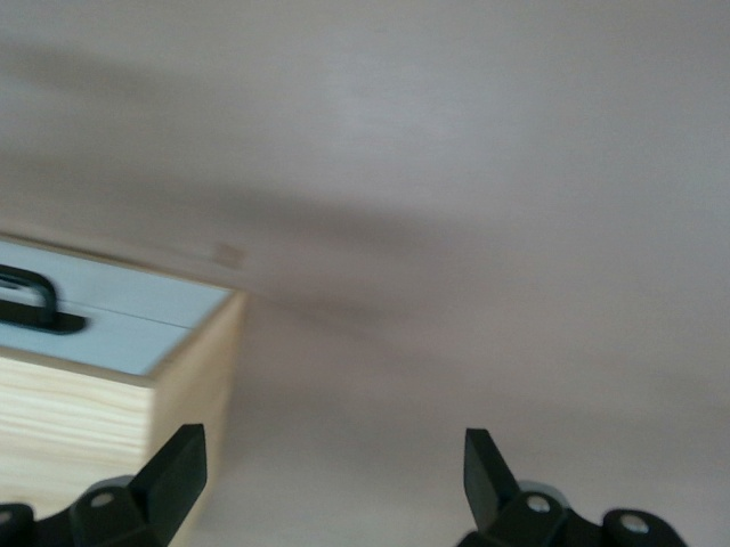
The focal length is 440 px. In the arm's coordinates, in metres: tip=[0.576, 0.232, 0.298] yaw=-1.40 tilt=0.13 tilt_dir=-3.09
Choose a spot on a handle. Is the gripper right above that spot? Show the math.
Handle: pixel (43, 318)
Where the gripper would land: (358, 264)
Gap right in the image ~ -0.211 m
Gap up in the image ~ 0.000 m
Image right, in the arm's axes = (cos(yaw), sin(yaw)) = (cos(-1.40), sin(-1.40)) = (0.170, -0.985)
Image up, in the arm's axes = (-sin(yaw), cos(yaw)) = (0.985, 0.170)
Move = gap right * image right + gap up * image up = -0.211 * (0.170, -0.985) + 0.000 * (0.985, 0.170) = (-0.036, 0.208) m
Target = tip + move = (0.576, 0.232) + (-0.036, 0.208) = (0.540, 0.440) m
Length of the move = sqrt((-0.036)**2 + 0.208**2) = 0.211 m
Lined up (within 0.02 m)? 0.211 >= 0.02, so no
